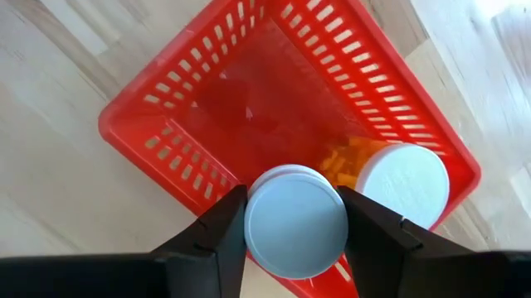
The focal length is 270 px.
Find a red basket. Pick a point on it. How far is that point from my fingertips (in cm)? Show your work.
Where the fingertips would meet: at (295, 195), depth ≈ 10.9 cm
Red basket: at (280, 77), depth ≈ 17.0 cm
Ahead = object depth − fingertip depth = 17.0 − 10.9 = 6.1 cm
Right of the fingertips ≈ -0.3 cm
Down from the fingertips ≈ -6.4 cm
Total distance = √(ahead² + right² + down²) = √(6.1² + (-0.3)² + (-6.4)²) = 8.8 cm
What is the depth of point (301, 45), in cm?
16.2
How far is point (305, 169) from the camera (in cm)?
10.1
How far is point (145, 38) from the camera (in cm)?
15.3
